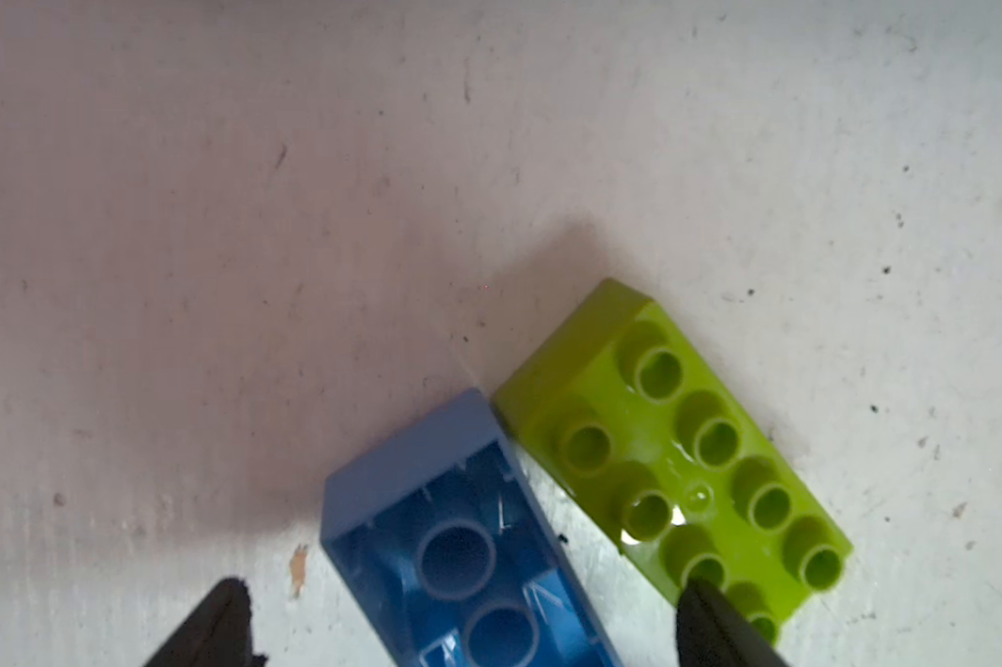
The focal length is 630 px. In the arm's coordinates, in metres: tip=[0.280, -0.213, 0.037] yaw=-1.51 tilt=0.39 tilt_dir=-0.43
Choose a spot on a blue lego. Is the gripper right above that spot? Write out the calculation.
Blue lego: at (435, 535)
Spot straight below the gripper: (446, 592)
Gap right in the image ≈ -0.001 m
Gap up in the image ≈ 0.010 m
Image right, in the arm's axes = (cos(yaw), sin(yaw)) = (cos(-1.51), sin(-1.51)) = (0.061, -0.998)
Image up, in the arm's axes = (-sin(yaw), cos(yaw)) = (0.998, 0.061)
Move = gap right × image right + gap up × image up = -0.001 × (0.061, -0.998) + 0.010 × (0.998, 0.061) = (0.010, 0.002) m
New position = tip + move = (0.280, -0.213) + (0.010, 0.002) = (0.290, -0.211) m
Length of the move = √(0.010² + 0.002²) = 0.010 m
Lined up (within 0.02 m)? 0.010 < 0.02, so yes
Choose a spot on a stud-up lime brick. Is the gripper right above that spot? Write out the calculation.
Stud-up lime brick: at (618, 405)
Spot straight below the gripper: (446, 592)
Gap right in the image ≈ 0.030 m
Gap up in the image ≈ 0.027 m
Image right, in the arm's axes = (cos(yaw), sin(yaw)) = (cos(-1.51), sin(-1.51)) = (0.061, -0.998)
Image up, in the arm's axes = (-sin(yaw), cos(yaw)) = (0.998, 0.061)
Move = gap right × image right + gap up × image up = 0.030 × (0.061, -0.998) + 0.027 × (0.998, 0.061) = (0.029, -0.028) m
New position = tip + move = (0.280, -0.213) + (0.029, -0.028) = (0.309, -0.241) m
Length of the move = √(0.029² + (-0.028)²) = 0.040 m
Lined up (within 0.02 m)? 0.040 ≥ 0.02, so no
